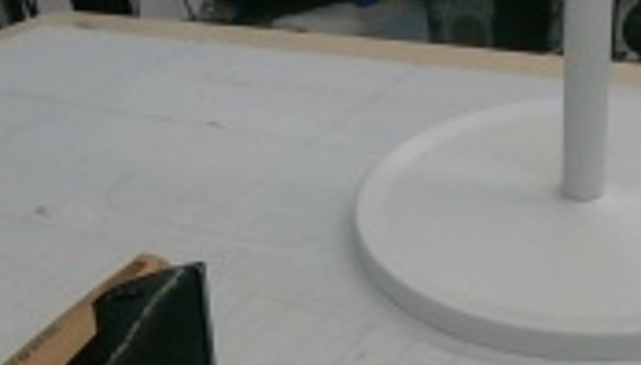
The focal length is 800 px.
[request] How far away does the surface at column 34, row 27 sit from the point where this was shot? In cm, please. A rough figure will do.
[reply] 77
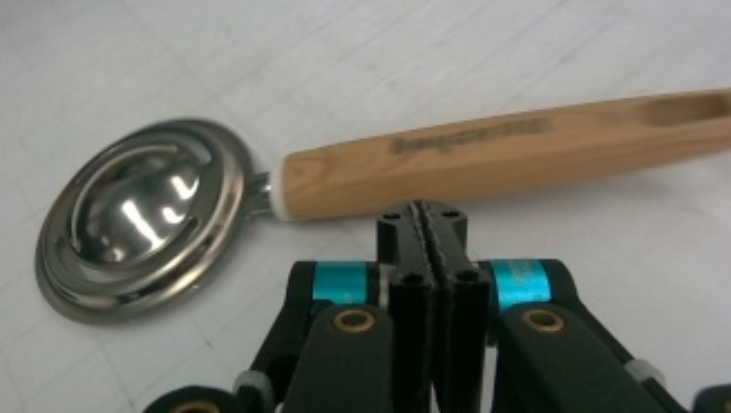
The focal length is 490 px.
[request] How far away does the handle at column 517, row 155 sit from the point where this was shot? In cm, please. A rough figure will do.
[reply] 12
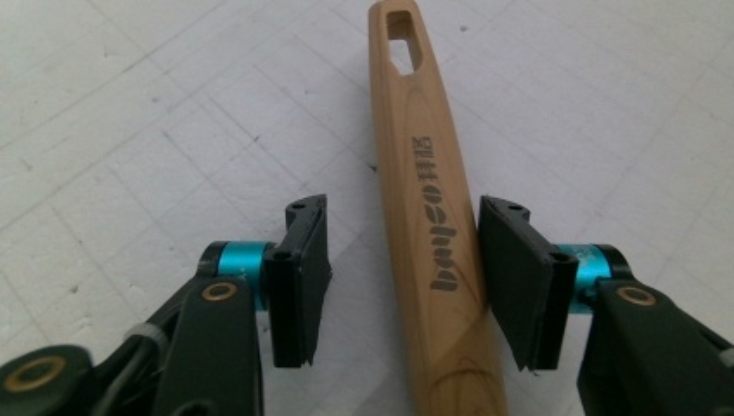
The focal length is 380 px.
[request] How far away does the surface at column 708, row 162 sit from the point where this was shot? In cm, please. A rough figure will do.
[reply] 12
